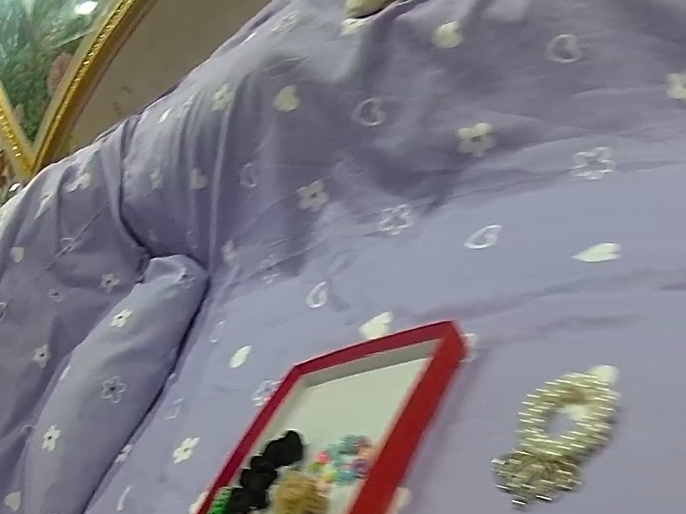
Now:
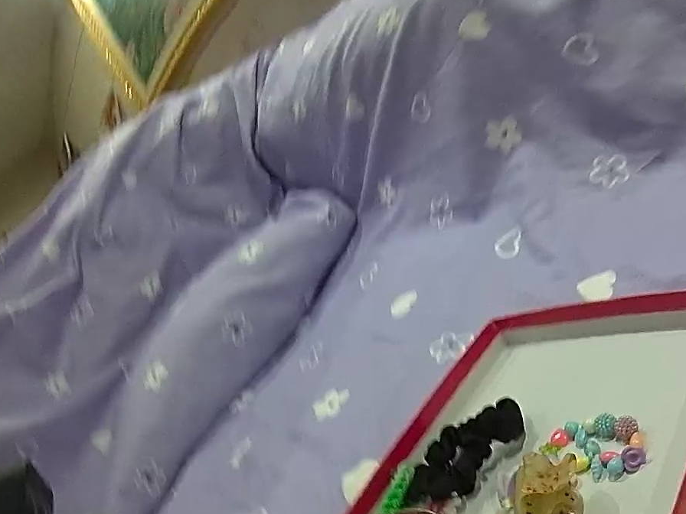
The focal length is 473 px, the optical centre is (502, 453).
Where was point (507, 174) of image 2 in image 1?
[317, 231]
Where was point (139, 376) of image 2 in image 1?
[38, 438]
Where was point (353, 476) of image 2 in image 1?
[195, 505]
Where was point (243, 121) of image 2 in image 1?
[111, 191]
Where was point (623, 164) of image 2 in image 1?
[407, 211]
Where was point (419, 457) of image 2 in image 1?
[234, 483]
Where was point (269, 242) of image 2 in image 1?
[136, 307]
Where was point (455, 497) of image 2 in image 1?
[254, 510]
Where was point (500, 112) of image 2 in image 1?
[310, 176]
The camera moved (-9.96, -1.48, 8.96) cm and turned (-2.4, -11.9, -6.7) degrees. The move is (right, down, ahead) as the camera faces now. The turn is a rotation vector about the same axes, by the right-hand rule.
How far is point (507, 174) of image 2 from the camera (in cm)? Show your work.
In image 1: (317, 231)
Lens distortion: too large to triangulate
Depth ≈ 48.5 cm
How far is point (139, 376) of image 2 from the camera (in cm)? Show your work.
In image 1: (38, 438)
Lens distortion: too large to triangulate
Depth ≈ 54.3 cm
